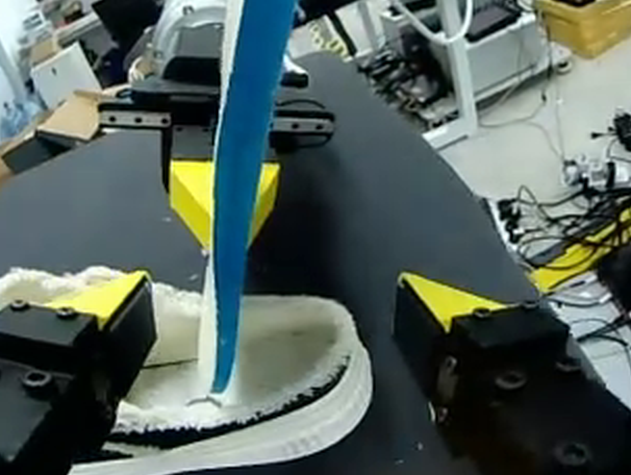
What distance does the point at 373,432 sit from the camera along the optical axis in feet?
0.675

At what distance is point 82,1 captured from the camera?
12.421ft

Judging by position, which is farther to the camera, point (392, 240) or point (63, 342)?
point (392, 240)

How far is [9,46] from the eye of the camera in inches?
136.98

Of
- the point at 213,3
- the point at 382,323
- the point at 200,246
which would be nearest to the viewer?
the point at 382,323

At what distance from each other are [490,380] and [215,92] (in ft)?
0.661

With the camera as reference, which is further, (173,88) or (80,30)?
(80,30)

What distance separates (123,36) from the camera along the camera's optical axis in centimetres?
297.5

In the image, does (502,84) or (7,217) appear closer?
(7,217)

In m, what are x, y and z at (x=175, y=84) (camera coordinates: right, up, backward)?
(-0.079, 0.084, -0.228)

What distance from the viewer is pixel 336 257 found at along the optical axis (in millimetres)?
303

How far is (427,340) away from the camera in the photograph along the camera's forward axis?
0.321 ft

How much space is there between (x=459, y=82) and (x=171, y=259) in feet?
4.566

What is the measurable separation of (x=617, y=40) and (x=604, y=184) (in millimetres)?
1121

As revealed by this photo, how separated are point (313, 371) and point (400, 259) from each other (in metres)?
0.114

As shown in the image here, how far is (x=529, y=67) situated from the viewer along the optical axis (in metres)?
1.602

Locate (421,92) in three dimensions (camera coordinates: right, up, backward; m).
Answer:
(0.458, 0.592, -1.750)

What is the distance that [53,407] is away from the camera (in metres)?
0.059

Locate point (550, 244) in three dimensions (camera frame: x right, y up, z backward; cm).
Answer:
(65.0, -5.6, -110.8)

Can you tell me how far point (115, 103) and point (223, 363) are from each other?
0.514ft

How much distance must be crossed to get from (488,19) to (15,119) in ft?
12.232

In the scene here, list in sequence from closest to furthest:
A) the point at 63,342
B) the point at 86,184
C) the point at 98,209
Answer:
the point at 63,342 → the point at 98,209 → the point at 86,184

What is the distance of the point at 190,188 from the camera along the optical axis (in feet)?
0.566
